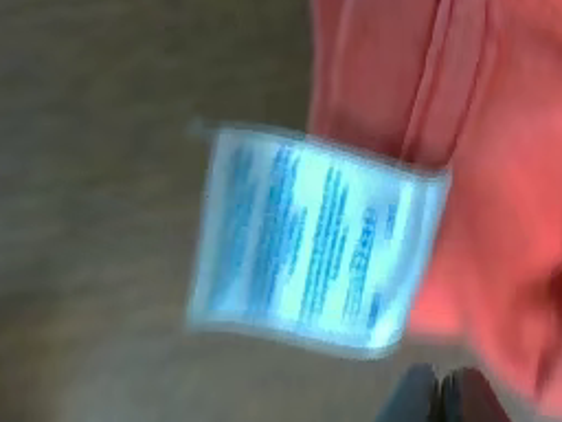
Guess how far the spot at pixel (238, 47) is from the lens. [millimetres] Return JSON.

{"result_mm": 145}

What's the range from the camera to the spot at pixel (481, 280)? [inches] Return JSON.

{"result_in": 5.2}

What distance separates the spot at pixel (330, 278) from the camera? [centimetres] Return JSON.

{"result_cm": 13.7}

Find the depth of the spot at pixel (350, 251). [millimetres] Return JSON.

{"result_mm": 135}

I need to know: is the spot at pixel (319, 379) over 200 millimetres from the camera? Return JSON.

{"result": false}

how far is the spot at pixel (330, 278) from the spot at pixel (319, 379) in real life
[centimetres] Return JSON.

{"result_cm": 2.4}

